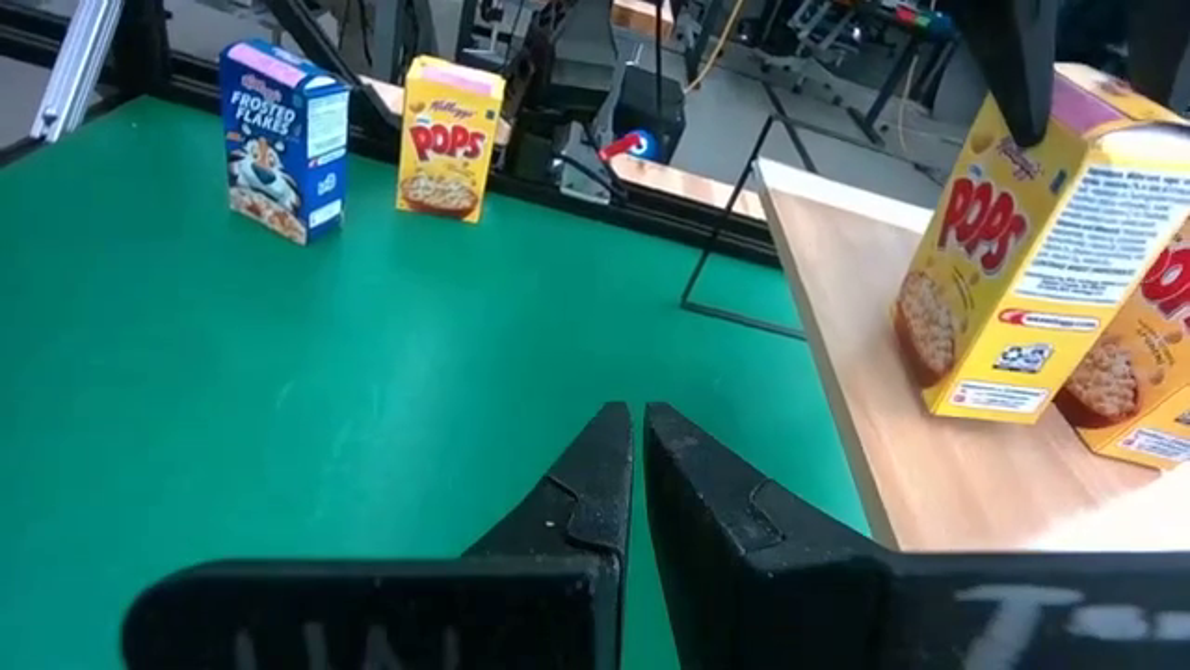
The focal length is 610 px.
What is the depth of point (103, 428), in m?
0.310
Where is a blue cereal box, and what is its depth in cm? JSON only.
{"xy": [283, 95], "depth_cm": 39.5}
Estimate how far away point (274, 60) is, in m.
0.400
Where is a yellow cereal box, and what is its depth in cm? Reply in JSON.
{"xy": [1060, 214], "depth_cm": 20.1}
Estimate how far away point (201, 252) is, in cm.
42.7
